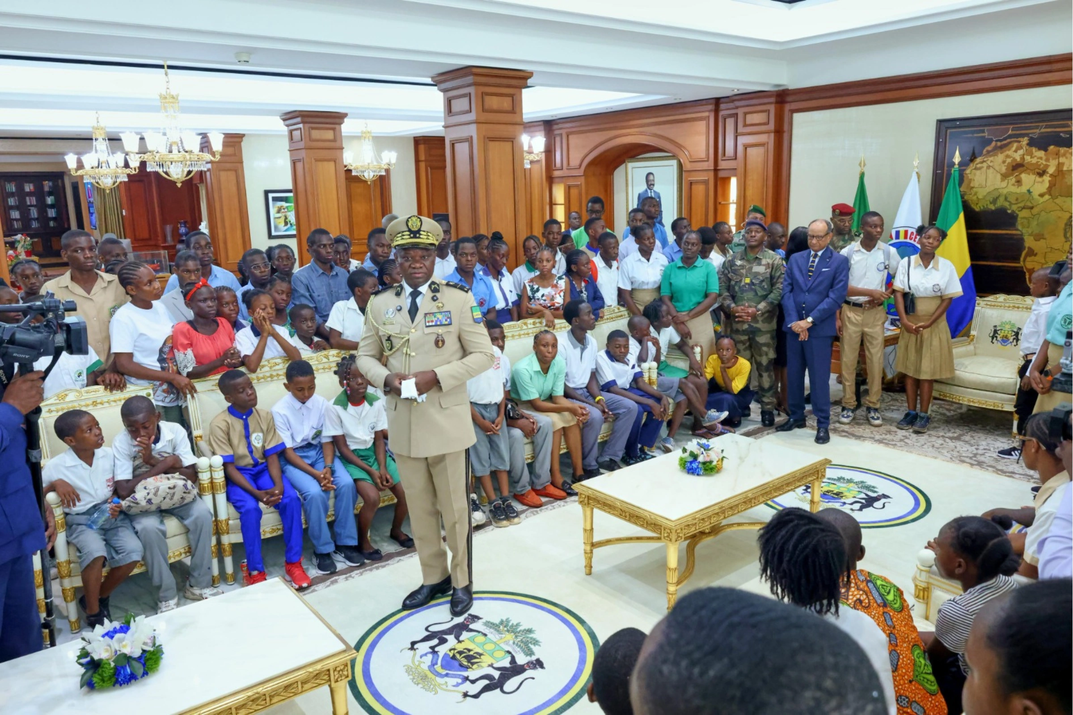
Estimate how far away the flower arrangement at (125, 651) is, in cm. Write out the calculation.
Edges: (78, 652), (163, 652)
Physical span ≈ 26.0 cm
Span in pixels = 163 - 78 = 85 px
Focal length ≈ 780 px
Distance = focal length * physical span / span in pixels = 780 * 26.0 / 85 = 238.6 cm
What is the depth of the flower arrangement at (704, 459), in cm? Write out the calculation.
Edges: (678, 458), (724, 458)
Physical span ≈ 24.0 cm
Span in pixels = 724 - 678 = 46 px
Distance = focal length * physical span / span in pixels = 780 * 24.0 / 46 = 407.0 cm
